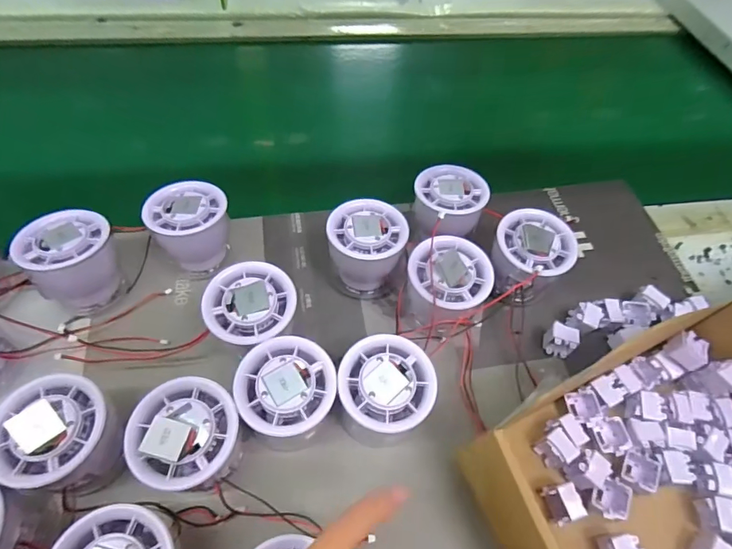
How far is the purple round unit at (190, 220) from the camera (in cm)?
34.2
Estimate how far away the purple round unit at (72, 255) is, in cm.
31.8
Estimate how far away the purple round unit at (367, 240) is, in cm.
34.1
